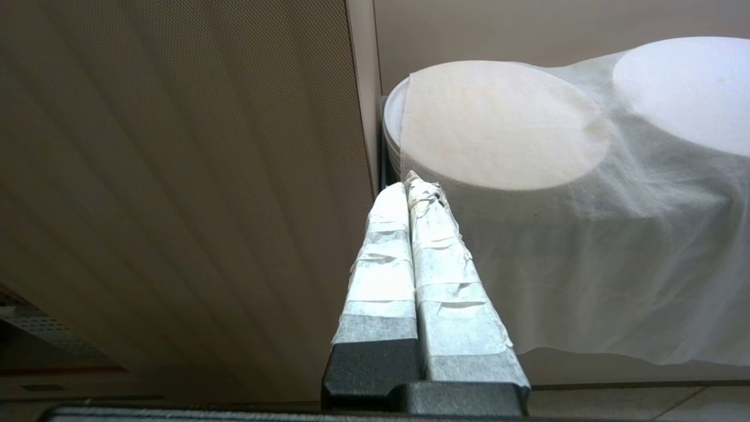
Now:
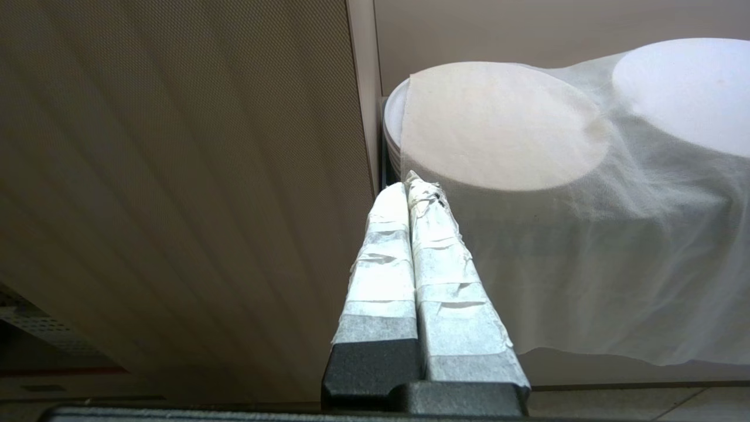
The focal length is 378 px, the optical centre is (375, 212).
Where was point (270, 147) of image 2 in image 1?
[270, 147]
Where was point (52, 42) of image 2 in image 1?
[49, 41]
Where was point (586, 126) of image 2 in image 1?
[586, 125]
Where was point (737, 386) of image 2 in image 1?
[737, 385]
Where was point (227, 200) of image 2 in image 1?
[226, 199]
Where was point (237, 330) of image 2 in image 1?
[237, 329]
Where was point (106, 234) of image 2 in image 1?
[105, 234]
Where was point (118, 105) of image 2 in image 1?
[116, 104]
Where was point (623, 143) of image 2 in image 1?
[624, 143]
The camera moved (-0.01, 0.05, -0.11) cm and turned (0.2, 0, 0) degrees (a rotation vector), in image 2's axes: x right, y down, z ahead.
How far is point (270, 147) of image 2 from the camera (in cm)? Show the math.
Match in image 1: (270, 147)
Lens distortion: small
With the camera's turn undone = (270, 147) rotated by (-0.2, 0, 0) degrees = (270, 148)
Disparity in y = 148 − 147 = 1 px, too small to triangulate
Depth by eye ≈ 26.8 cm
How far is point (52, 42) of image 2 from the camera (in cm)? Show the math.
Match in image 1: (49, 41)
Lens distortion: small
With the camera's turn undone = (49, 41) rotated by (-0.2, 0, 0) degrees = (50, 43)
Disparity in x = 50 − 52 = -2 px, too small to triangulate
Depth by eye ≈ 21.4 cm
